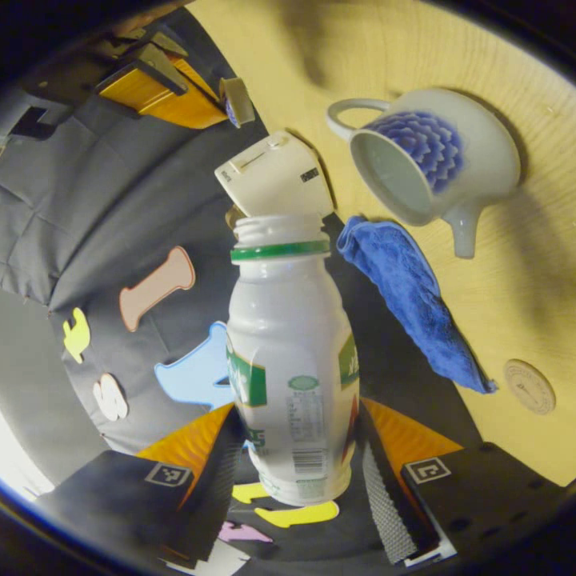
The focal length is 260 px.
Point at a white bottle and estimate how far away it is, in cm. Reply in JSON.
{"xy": [293, 358], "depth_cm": 9.4}
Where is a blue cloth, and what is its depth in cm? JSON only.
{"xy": [378, 246], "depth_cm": 37.2}
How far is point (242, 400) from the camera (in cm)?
10.2
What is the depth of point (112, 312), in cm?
78.2
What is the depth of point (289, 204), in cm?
44.3
